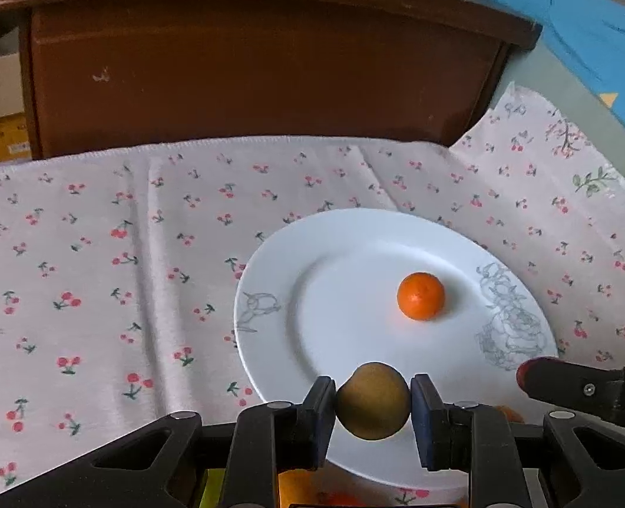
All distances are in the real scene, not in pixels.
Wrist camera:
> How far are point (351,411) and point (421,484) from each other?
0.077 metres
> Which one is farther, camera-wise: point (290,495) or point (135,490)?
point (290,495)
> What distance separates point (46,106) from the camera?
0.302 metres
